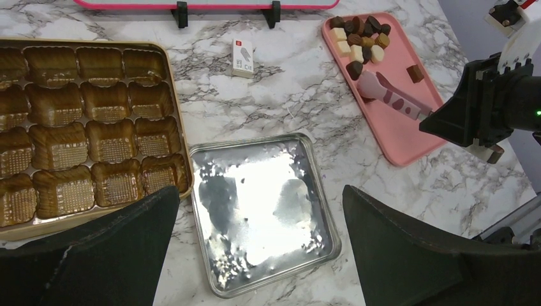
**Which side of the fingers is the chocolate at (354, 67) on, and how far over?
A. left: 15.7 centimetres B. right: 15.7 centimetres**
B

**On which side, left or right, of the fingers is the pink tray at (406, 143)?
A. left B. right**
B

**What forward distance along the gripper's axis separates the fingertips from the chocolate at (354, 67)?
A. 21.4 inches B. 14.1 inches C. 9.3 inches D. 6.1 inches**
B

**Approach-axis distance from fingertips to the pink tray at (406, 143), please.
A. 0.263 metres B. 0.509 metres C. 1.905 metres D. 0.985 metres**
A

